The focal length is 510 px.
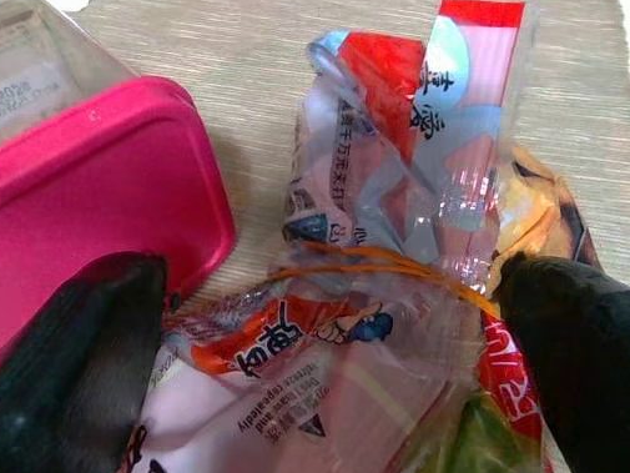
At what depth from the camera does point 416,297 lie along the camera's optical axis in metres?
0.098

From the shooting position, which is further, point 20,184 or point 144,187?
point 144,187

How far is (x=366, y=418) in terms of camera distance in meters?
0.079

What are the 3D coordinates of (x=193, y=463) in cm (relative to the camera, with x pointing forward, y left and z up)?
(7.9, 1.9, -3.6)

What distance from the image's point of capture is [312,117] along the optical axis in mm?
125

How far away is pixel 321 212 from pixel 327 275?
0.017 meters

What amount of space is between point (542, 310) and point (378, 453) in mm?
36

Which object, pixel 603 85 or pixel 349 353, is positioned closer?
pixel 349 353

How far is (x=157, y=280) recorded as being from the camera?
88 mm

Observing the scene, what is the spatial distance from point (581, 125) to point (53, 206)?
0.166 m

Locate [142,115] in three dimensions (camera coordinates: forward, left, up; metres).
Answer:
(0.101, 0.035, 0.025)

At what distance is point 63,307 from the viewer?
0.225ft

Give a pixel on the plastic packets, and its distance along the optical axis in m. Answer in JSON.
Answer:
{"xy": [401, 302], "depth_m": 0.097}

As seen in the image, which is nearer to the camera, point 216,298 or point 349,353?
point 349,353

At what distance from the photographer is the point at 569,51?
0.638ft

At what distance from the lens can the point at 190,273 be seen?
5.47 inches

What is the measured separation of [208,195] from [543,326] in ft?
0.274

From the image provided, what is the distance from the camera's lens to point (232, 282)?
0.460 ft
